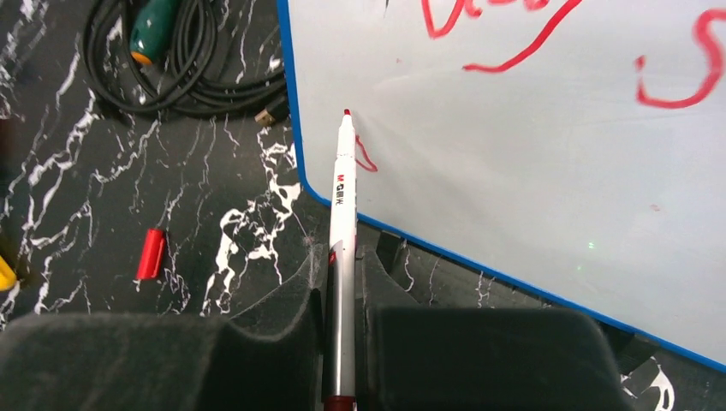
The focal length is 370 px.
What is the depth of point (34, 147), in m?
0.356
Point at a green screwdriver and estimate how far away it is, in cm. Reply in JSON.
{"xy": [152, 30], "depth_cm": 31.4}
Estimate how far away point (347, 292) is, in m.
0.103
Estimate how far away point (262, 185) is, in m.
0.297
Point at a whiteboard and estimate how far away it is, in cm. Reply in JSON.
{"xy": [538, 106], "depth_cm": 14.7}
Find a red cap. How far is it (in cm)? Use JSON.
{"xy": [152, 253], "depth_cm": 30.1}
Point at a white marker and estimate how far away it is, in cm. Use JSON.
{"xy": [346, 218], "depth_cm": 14.3}
